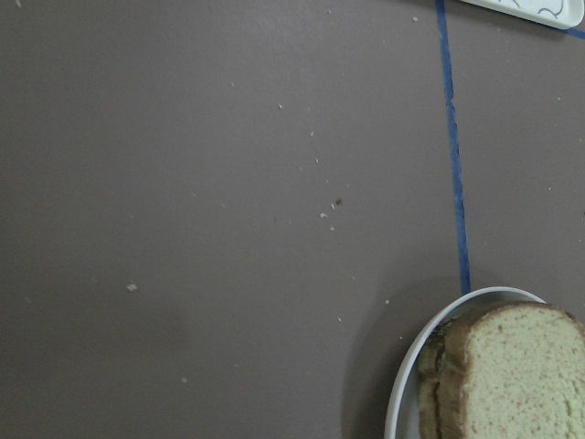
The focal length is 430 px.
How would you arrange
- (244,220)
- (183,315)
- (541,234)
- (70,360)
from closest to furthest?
1. (70,360)
2. (183,315)
3. (244,220)
4. (541,234)

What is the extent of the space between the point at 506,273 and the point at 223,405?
0.246m

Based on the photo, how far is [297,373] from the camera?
26.1 centimetres

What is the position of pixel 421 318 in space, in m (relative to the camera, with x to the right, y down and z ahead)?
(0.092, 0.069, 0.304)

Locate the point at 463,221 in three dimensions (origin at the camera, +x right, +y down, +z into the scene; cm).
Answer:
(13.4, 0.0, 33.4)

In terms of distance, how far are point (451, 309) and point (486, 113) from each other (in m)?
0.182

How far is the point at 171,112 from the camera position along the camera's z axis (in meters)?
0.252

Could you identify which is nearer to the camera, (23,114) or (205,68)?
(23,114)

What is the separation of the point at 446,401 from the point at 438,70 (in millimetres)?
249

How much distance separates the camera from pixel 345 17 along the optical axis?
1.032 ft

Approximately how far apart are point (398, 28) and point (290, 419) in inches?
11.61

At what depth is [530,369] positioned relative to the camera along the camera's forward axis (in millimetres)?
266

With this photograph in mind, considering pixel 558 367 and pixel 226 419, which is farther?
pixel 558 367

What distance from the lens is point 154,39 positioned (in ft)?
0.835

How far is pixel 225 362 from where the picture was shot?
244 millimetres

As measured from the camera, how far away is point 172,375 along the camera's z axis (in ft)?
0.760

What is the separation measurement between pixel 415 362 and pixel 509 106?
9.58 inches

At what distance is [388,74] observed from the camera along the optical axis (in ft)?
1.062

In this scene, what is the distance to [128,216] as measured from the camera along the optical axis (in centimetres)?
23.4

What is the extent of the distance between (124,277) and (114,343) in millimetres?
34

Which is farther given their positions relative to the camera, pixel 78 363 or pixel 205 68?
pixel 205 68

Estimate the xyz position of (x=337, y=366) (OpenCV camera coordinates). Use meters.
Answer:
(0.029, 0.092, 0.272)

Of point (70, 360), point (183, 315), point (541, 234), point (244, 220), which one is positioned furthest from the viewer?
point (541, 234)
